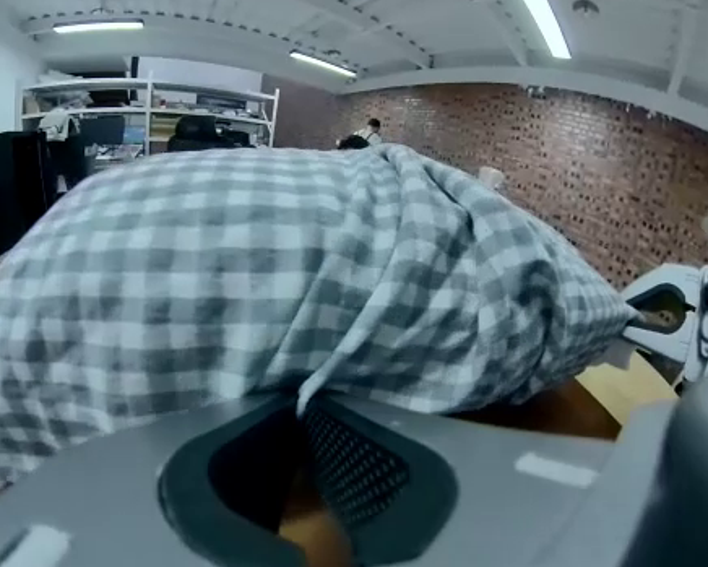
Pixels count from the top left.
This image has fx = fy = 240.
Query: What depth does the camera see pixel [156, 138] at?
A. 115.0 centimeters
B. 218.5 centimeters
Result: B
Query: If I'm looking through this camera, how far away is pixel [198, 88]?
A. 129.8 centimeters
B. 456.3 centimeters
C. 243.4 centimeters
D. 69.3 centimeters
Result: C
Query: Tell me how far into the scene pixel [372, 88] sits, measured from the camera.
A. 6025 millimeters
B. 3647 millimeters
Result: B
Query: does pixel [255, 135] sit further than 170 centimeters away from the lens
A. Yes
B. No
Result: A
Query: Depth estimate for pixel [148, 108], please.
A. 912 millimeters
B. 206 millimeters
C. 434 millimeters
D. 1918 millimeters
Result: D
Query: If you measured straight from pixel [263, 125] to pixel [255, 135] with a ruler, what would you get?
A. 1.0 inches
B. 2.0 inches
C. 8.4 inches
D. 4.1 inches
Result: C
